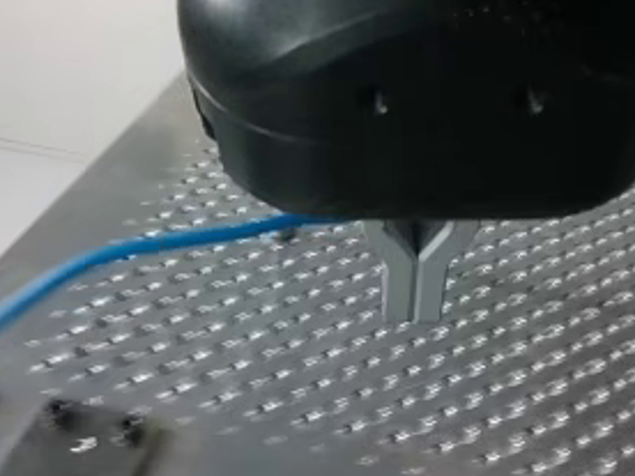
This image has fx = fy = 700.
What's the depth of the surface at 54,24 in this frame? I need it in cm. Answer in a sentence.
In this image, the depth of the surface at 54,24 is roughly 151.6 centimeters.
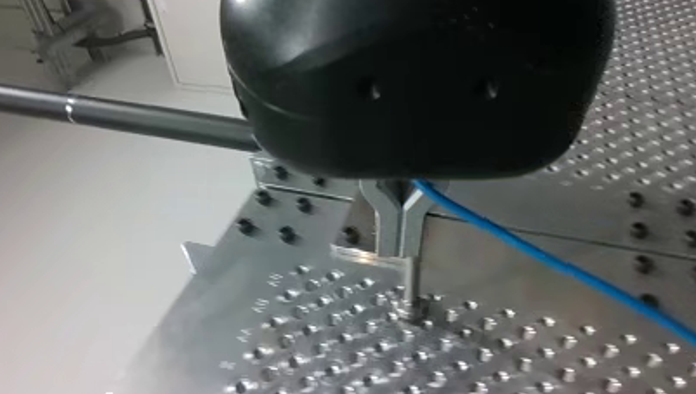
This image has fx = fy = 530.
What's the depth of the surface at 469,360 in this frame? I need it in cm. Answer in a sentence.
In this image, the depth of the surface at 469,360 is roughly 26.4 centimeters.
